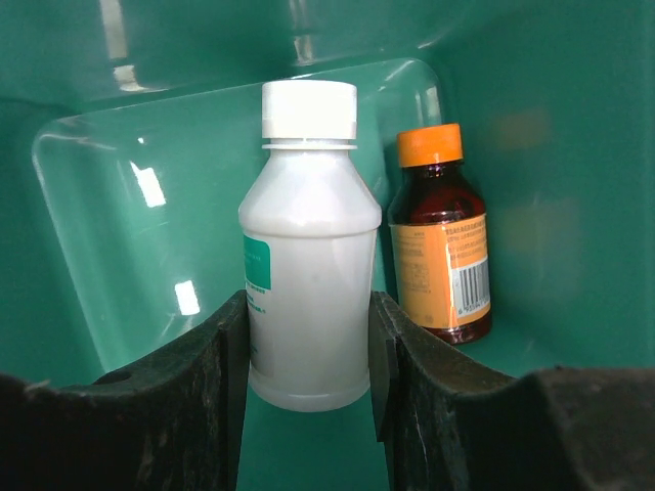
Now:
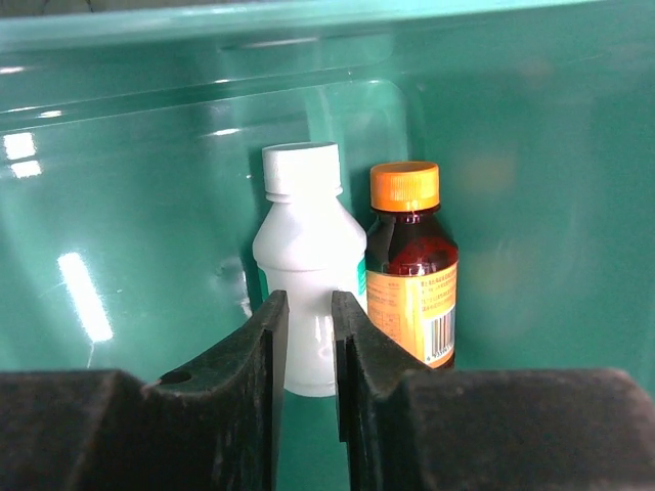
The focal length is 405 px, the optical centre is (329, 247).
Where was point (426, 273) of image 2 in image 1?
[451, 221]
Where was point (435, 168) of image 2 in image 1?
[456, 124]
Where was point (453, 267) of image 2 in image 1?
[482, 218]
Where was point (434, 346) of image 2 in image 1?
[465, 298]
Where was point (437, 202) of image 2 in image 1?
[460, 156]
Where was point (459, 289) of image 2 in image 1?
[491, 247]
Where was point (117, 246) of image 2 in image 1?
[189, 206]
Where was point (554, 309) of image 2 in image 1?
[570, 237]
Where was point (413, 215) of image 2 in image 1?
[436, 167]
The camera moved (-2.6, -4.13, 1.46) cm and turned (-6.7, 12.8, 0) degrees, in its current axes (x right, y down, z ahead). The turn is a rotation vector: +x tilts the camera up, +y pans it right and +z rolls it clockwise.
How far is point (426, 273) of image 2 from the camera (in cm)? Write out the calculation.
Match in image 1: (451, 221)
Lens distortion: small
With the camera's turn undone = (451, 221) rotated by (6.7, -12.8, 0) degrees = (358, 175)
Parallax in y = 175 - 273 = -98 px
Pixels from centre = 175 - 247 = -72 px
Depth = (focal length * move down - pixels from centre * move ahead) / parallax = (405 * (-4.13) - (-72) * 1.46) / (-98) = (-1672.65 - (-105.12)) / (-98) = -1567.53 / (-98) = 16.0 cm
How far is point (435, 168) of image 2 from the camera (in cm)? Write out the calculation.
Match in image 1: (456, 124)
Lens distortion: small
With the camera's turn undone = (456, 124) rotated by (6.7, -12.8, 0) degrees = (365, 77)
Parallax in y = 77 - 168 = -91 px
Pixels from centre = 77 - 247 = -170 px
Depth = (focal length * move down - pixels from centre * move ahead) / parallax = (405 * (-4.13) - (-170) * 1.46) / (-91) = (-1672.65 - (-248.2)) / (-91) = -1424.45 / (-91) = 15.7 cm
